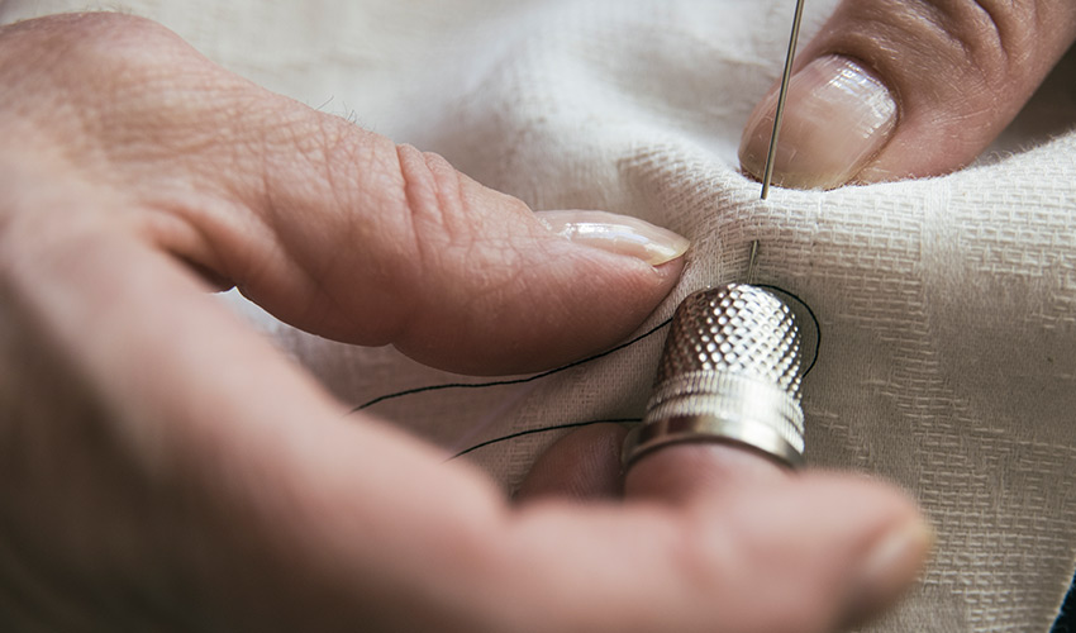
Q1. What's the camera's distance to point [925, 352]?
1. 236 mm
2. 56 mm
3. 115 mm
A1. 3.

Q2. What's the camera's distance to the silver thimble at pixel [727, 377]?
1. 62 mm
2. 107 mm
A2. 2.

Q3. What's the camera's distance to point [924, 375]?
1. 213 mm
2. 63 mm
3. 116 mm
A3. 3.

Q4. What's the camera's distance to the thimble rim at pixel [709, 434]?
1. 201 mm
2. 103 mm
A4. 2.

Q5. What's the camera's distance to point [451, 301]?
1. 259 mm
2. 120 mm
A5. 2.

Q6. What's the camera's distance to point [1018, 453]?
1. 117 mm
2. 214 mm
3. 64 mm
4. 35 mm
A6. 1.

